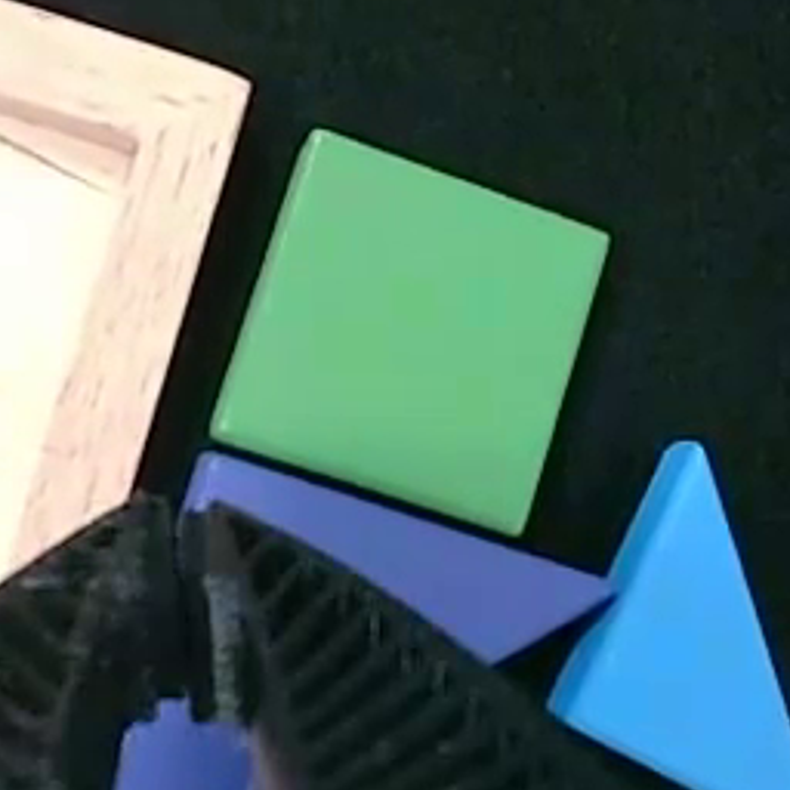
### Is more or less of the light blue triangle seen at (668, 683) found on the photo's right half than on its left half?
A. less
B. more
B.

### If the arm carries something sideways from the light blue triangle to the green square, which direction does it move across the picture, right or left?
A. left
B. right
A.

